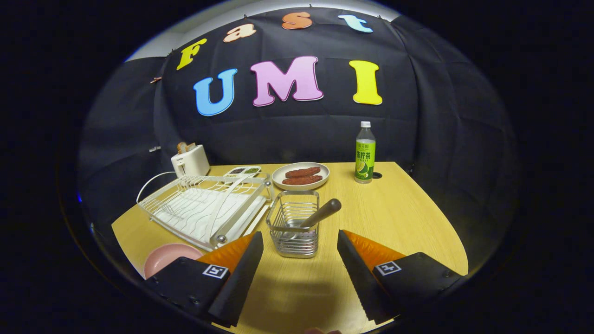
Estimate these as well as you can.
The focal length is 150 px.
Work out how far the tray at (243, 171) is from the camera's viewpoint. I'd estimate 638 millimeters.
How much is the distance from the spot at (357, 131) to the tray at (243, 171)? Roughly 582 millimeters.
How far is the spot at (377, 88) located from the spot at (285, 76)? That's roughly 469 millimeters.
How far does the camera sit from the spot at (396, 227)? That's 263 millimeters.
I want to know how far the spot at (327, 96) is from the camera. About 635 millimeters from the camera.
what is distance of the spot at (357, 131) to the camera It's roughly 692 millimeters from the lens.
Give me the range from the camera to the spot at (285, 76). The depth is 603 millimeters.
